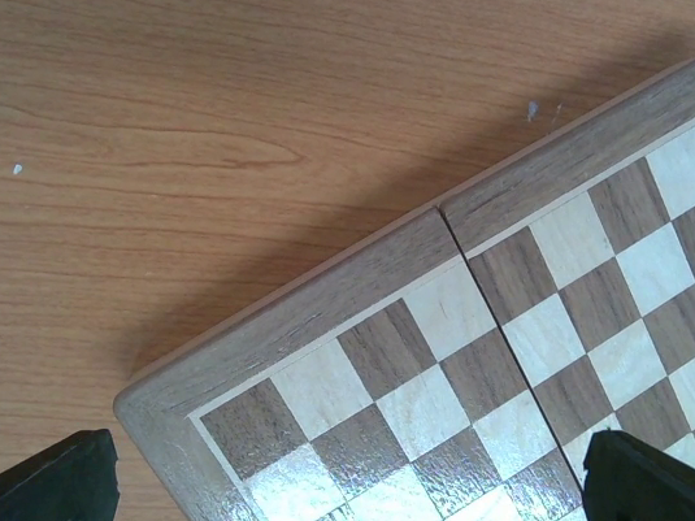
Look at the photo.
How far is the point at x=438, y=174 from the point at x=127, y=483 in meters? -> 0.187
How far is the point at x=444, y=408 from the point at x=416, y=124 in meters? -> 0.119
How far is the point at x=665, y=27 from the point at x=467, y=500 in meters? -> 0.229
